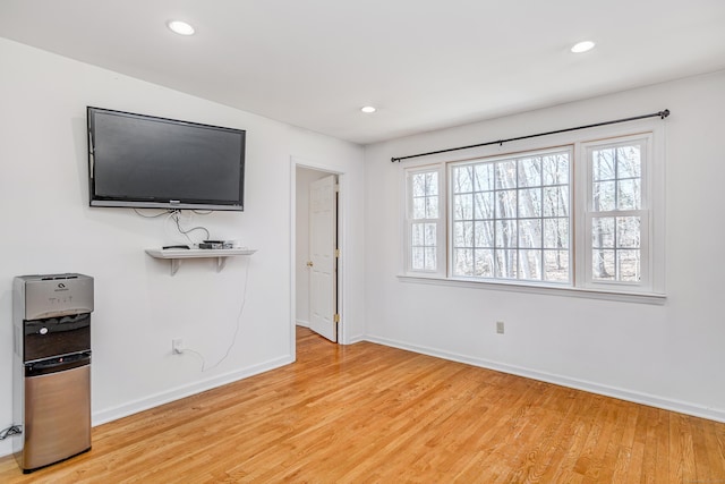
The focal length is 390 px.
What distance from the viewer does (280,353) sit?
4016 mm

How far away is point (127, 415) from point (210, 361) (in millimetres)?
719

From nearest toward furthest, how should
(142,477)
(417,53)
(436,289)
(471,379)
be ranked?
(142,477) < (417,53) < (471,379) < (436,289)

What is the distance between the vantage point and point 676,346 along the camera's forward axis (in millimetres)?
2994

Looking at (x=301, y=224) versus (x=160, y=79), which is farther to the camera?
(x=301, y=224)

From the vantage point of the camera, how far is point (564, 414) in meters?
2.94

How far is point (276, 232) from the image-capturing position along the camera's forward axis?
3.98 m

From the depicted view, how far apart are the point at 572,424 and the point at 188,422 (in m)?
2.75

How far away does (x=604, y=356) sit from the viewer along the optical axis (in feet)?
10.8

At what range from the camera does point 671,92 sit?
3.02m

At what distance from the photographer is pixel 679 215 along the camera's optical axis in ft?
9.78

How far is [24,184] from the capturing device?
8.07ft

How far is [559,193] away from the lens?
142 inches

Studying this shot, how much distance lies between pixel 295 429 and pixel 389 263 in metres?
2.53

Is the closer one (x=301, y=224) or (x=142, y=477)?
(x=142, y=477)

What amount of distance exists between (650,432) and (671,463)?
38 cm

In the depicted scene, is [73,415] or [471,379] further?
[471,379]

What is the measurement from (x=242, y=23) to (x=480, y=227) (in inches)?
116

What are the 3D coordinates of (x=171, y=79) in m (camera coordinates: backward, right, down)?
(-2.97, -1.46, -1.24)

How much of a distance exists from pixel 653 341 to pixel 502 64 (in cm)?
246

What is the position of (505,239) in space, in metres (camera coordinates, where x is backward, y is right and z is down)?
(-3.96, 1.46, -0.02)

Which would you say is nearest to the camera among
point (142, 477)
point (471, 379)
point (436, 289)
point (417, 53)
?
point (142, 477)

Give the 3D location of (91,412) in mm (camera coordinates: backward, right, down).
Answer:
(-2584, -1802, 1128)
